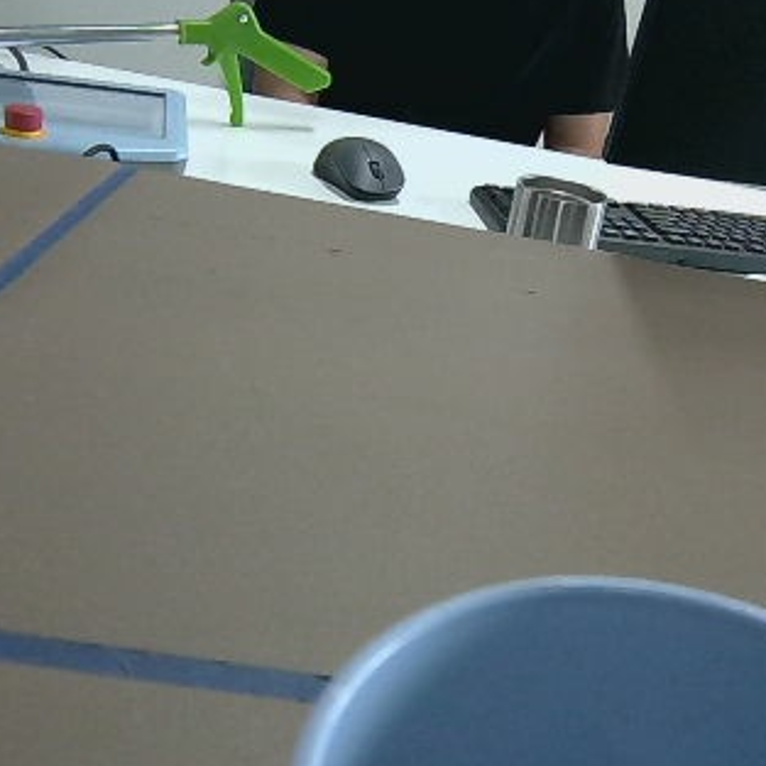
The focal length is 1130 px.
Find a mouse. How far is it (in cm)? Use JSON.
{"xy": [358, 167], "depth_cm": 102.0}
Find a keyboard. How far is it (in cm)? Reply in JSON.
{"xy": [723, 241], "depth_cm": 104.9}
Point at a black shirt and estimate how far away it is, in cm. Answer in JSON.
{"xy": [441, 28], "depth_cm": 144.9}
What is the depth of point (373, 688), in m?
0.160
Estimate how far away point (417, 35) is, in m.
1.447
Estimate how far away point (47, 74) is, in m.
1.062
